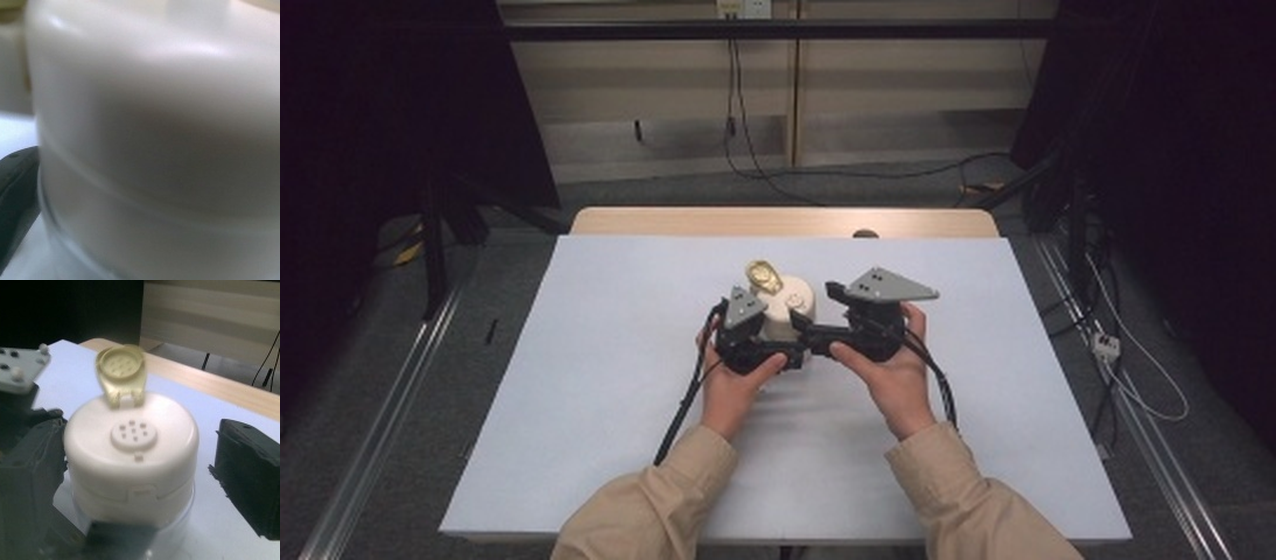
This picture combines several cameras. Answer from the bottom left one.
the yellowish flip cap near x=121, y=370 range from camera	15.3 centimetres
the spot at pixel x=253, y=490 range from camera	8.1 centimetres
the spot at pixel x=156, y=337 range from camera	165.5 centimetres
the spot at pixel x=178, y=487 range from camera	13.6 centimetres
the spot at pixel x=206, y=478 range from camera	25.8 centimetres
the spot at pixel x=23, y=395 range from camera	12.3 centimetres
